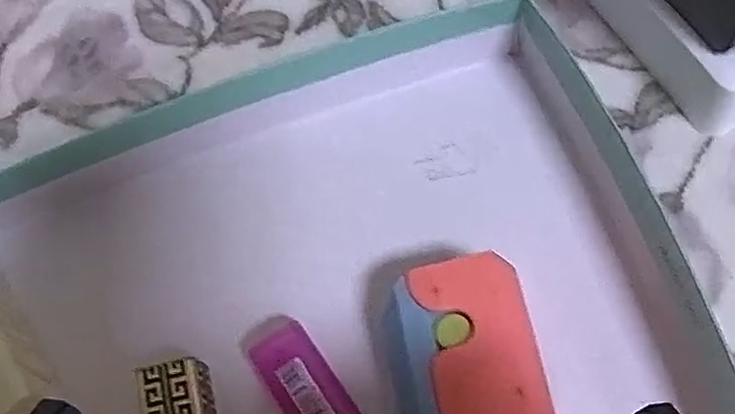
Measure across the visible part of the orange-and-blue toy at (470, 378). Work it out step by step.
True size ≈ 4.2 cm
Edges: (395, 398), (542, 361)
Size in the image = √((542 - 395)² + (398 - 361)²) = 152 px
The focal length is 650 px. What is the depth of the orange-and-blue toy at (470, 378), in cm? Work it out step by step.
Distance = focal length × true size / size in the image = 650 × 4.2 / 152 = 18.0 cm
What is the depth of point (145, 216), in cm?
23.1
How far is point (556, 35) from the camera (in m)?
0.204
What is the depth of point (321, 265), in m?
0.213
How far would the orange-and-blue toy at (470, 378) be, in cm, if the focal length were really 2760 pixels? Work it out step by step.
Distance = focal length × true size / size in the image = 2760 × 4.2 / 152 = 76.3 cm
